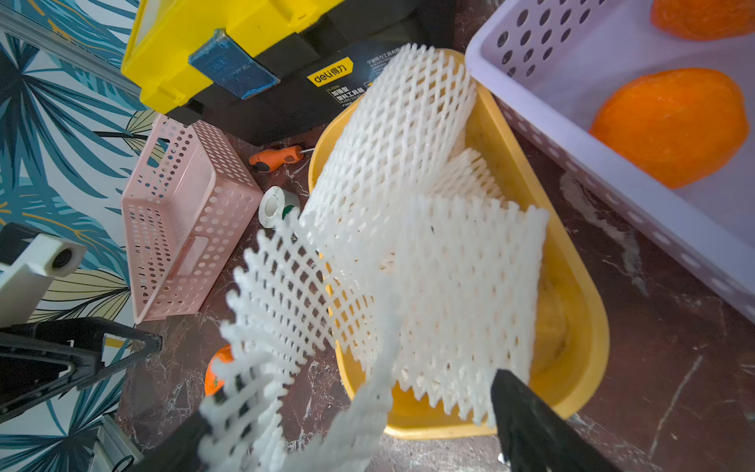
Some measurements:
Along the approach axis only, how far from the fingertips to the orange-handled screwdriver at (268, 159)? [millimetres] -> Roughly 322 millimetres ahead of the tips.
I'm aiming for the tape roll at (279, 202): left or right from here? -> Left for the tape roll at (279, 202).
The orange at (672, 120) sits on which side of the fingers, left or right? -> Going by the photo, right.
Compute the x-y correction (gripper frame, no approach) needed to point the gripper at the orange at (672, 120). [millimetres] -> In the tool frame, pointing the fingers straight at the orange at (672, 120) calls for a shift of 154 millimetres to the right and 75 millimetres up.
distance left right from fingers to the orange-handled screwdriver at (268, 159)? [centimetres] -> 15.1 centimetres to the left to line up with the orange-handled screwdriver at (268, 159).
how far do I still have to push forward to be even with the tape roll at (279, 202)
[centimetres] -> 26.1 centimetres from the fingertips.
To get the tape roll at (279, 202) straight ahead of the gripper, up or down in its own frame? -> In the tool frame, the vertical direction toward the tape roll at (279, 202) is down.
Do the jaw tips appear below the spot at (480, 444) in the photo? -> No.
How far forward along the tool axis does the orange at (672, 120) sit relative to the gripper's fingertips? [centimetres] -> Approximately 8.4 centimetres.
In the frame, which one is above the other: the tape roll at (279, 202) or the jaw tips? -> In the frame, the tape roll at (279, 202) is above the jaw tips.
